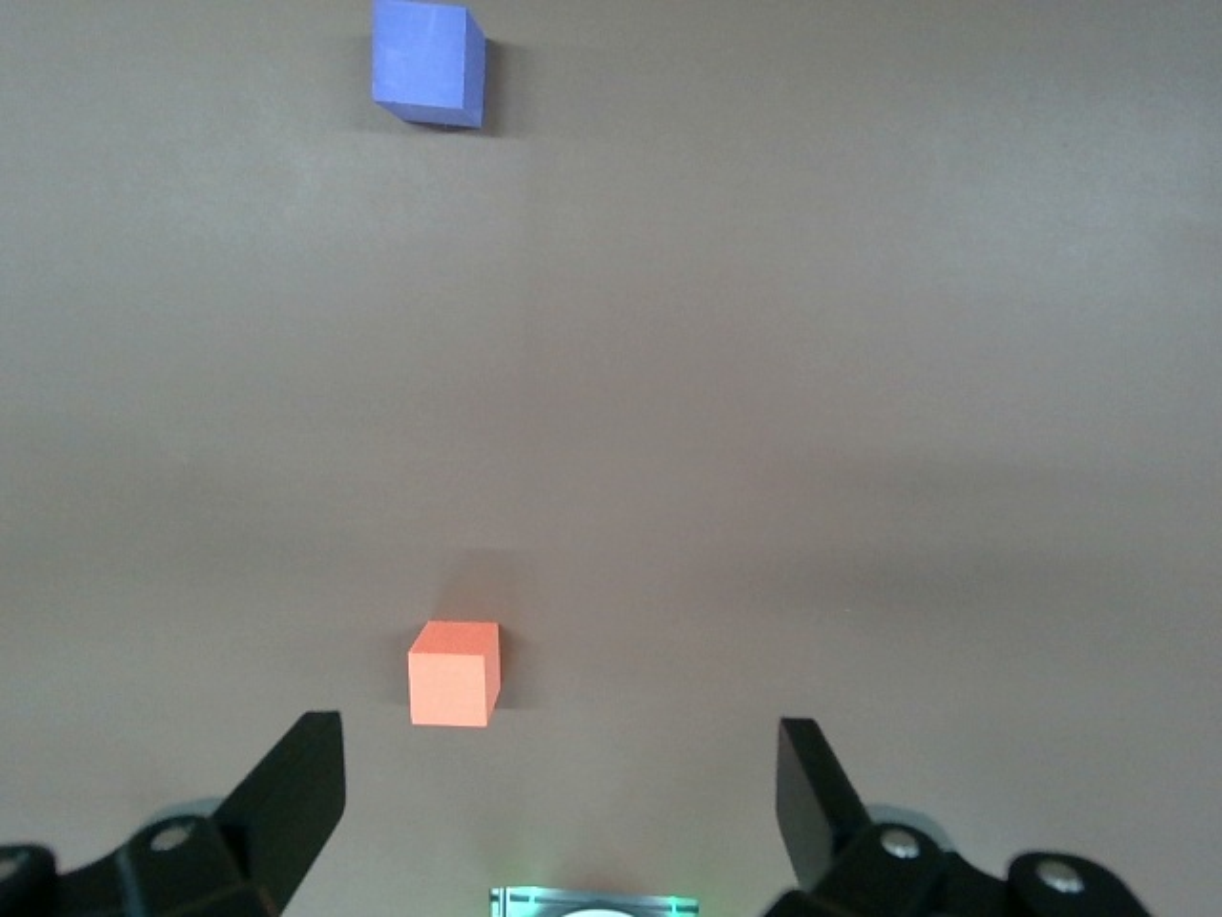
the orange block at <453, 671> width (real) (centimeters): 8
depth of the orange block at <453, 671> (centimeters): 57
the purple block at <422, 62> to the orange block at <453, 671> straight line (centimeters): 43
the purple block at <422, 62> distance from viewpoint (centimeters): 47
